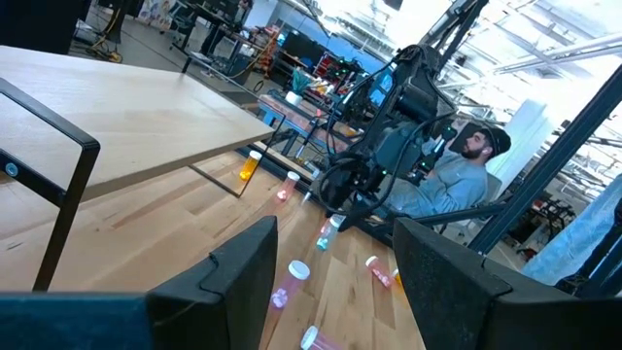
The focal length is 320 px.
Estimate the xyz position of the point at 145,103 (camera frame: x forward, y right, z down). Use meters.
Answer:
(0.342, -0.183, -0.081)

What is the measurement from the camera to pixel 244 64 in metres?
4.89

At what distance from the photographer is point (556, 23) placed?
12.006 ft

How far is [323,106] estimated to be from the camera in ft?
7.24

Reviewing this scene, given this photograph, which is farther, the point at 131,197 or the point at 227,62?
the point at 227,62

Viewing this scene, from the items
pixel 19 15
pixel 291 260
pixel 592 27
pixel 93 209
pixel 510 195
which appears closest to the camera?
pixel 93 209

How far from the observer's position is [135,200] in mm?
427

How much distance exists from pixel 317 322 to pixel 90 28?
426.5 centimetres

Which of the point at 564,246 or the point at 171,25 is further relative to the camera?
the point at 171,25

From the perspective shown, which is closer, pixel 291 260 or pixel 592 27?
pixel 291 260

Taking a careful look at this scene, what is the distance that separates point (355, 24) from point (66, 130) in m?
4.61

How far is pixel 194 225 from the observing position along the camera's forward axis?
17.74 inches

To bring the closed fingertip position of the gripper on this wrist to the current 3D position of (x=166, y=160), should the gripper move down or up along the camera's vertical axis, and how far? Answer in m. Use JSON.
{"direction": "up", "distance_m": 0.033}

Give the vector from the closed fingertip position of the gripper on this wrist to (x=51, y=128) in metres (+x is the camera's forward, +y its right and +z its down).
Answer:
(0.104, -0.189, -0.053)

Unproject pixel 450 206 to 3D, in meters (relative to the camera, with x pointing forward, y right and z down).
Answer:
(1.758, 0.770, 0.161)

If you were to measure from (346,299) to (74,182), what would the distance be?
16.13 inches

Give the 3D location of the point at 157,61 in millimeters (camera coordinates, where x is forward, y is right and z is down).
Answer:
(4026, -1996, -1494)

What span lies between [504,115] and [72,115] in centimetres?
489.0

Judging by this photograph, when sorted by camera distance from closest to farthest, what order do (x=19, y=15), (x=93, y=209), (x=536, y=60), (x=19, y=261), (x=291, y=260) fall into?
(x=19, y=261) < (x=93, y=209) < (x=291, y=260) < (x=19, y=15) < (x=536, y=60)

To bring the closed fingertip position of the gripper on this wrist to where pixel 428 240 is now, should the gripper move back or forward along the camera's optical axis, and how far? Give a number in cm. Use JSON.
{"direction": "back", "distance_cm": 2.4}

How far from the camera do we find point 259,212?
1.912 feet

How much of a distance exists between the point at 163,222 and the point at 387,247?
1.719 ft

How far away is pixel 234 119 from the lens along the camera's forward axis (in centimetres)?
47.1

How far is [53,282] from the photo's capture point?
0.28m

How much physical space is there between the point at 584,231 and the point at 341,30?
3.51 m

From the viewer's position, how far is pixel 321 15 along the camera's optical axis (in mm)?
4321

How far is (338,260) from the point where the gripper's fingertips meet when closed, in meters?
0.49
